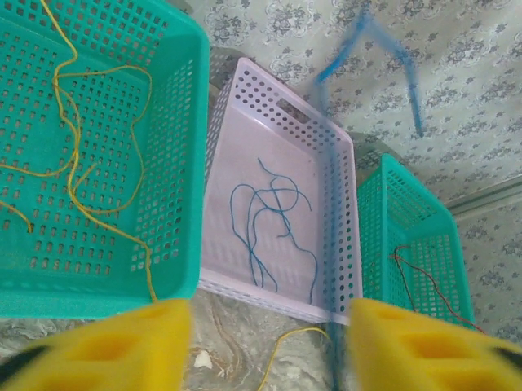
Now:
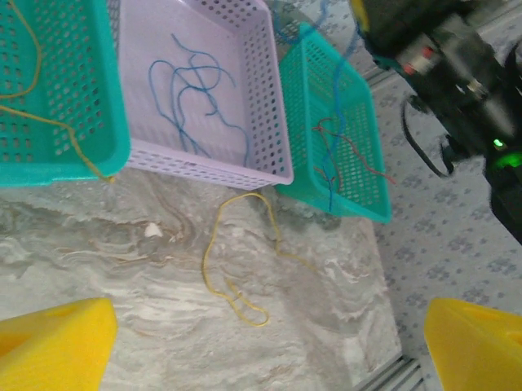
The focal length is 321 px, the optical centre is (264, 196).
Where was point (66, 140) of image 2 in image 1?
[142, 259]
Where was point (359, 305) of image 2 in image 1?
out of view
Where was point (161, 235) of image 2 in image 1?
[211, 366]
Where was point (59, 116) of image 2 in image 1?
[142, 233]
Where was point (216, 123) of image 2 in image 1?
[287, 245]
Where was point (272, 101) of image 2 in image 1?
[348, 230]
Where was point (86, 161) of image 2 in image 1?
[152, 295]
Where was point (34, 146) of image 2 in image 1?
[114, 258]
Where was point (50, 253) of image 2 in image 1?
hidden
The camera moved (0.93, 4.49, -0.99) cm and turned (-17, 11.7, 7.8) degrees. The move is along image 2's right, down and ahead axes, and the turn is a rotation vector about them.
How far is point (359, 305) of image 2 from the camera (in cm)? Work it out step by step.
Same point in image 1: out of view, so can't triangulate
Depth by eye ≈ 64.9 cm
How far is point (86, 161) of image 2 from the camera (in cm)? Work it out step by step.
Same point in image 1: (152, 295)
Lens distortion: small
With the camera's turn undone = (152, 295) rotated by (17, -11.7, -7.8) degrees = (89, 220)
Parallax in y = 220 - 161 = 59 px
Pixels from centre = 220 - 196 = 24 px
Depth = (focal length · move down - pixels from centre · move ahead) / parallax = (321 · 4.49 - 24 · (-0.99)) / 59 = (1441.29 - (-23.76)) / 59 = 1465.05 / 59 = 24.8 cm
